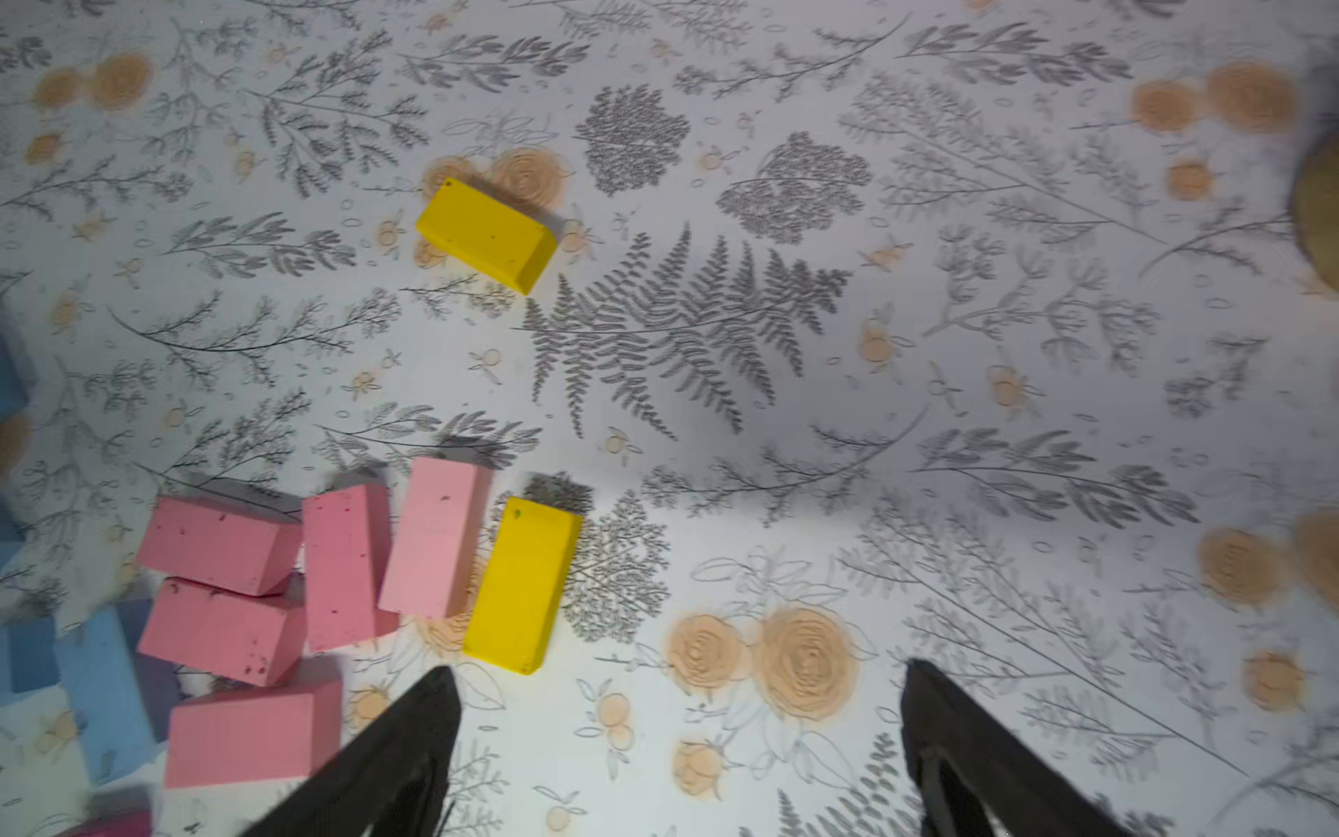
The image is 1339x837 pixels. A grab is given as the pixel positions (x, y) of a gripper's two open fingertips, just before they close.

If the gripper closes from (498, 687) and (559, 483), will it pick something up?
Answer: Yes

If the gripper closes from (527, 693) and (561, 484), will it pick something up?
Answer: Yes

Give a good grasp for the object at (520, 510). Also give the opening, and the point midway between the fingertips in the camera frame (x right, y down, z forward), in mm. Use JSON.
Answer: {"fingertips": [[507, 699], [549, 471]], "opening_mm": 88, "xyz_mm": [-63, 64, 202]}

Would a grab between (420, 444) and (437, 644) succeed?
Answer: Yes

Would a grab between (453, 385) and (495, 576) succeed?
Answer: No

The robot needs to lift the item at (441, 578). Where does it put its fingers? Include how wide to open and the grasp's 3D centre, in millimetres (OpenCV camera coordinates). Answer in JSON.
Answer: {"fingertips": [[376, 467], [417, 638]], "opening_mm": 74, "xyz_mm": [-124, 53, 208]}

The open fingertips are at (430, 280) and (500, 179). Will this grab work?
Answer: Yes

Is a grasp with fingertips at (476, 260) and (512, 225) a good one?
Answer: No

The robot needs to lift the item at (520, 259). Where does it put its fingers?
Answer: [[461, 287], [518, 198]]

